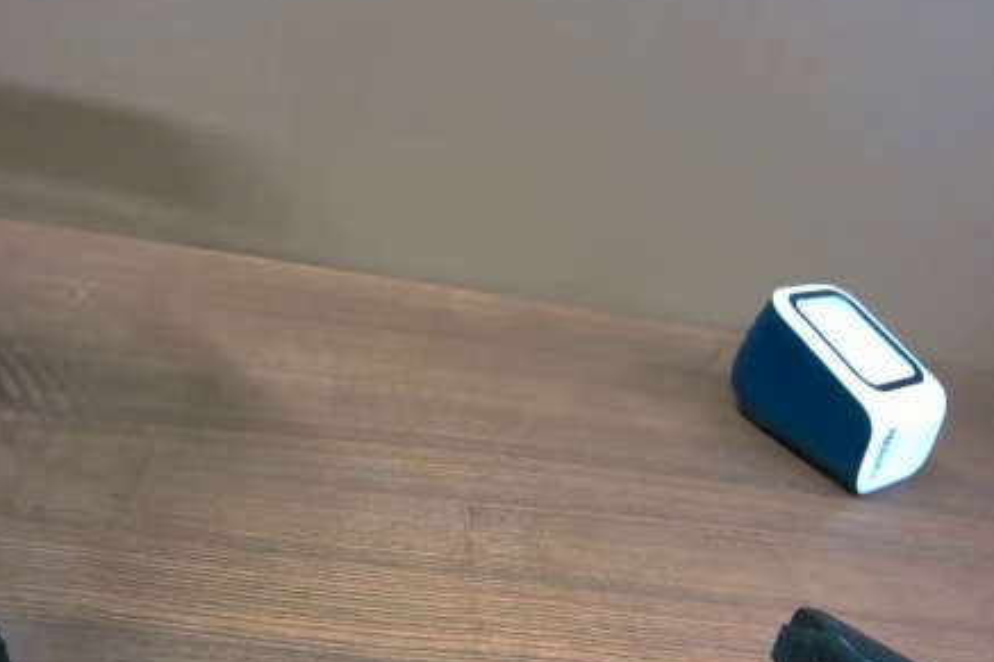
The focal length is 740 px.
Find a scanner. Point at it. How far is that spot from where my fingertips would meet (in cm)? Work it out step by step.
Where the fingertips would meet: pixel (386, 656), depth ~ 9.5 cm
Scanner: pixel (840, 387), depth ~ 44.0 cm
Ahead = object depth - fingertip depth = 44.0 - 9.5 = 34.5 cm
Right of the fingertips ~ 26.9 cm
Down from the fingertips ~ -3.8 cm
Distance = sqrt(ahead**2 + right**2 + down**2) = sqrt(34.5**2 + 26.9**2 + (-3.8)**2) = 43.9 cm
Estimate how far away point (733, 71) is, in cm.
53.1
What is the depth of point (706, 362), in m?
0.579
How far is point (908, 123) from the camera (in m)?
0.548
